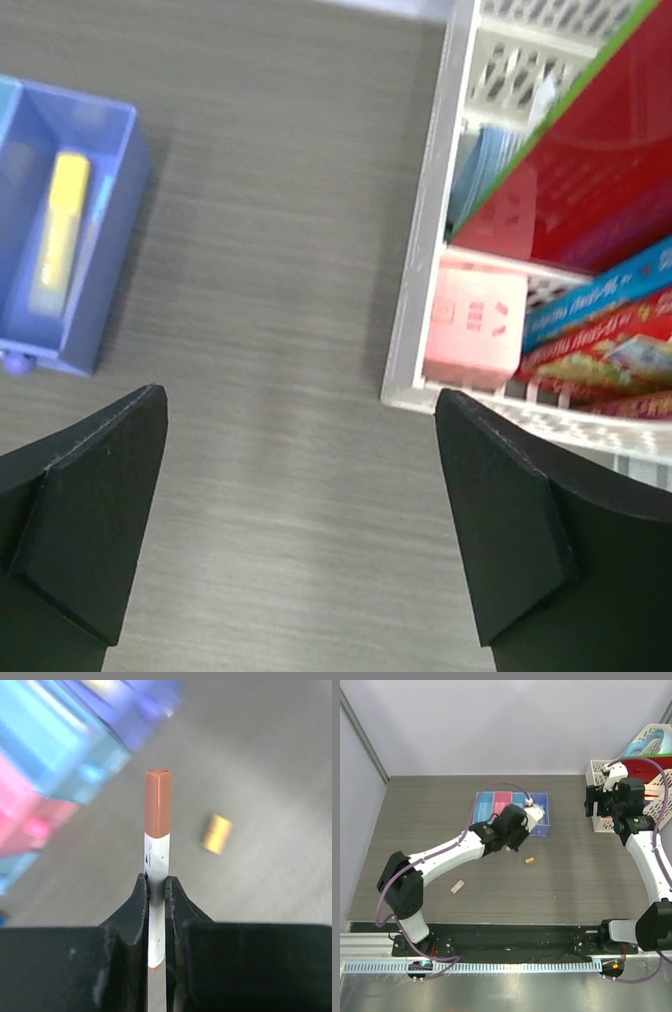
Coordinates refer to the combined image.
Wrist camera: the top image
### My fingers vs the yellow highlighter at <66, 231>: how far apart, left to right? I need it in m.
Left by 0.167 metres

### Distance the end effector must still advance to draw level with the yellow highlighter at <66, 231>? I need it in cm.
Approximately 21.6 centimetres

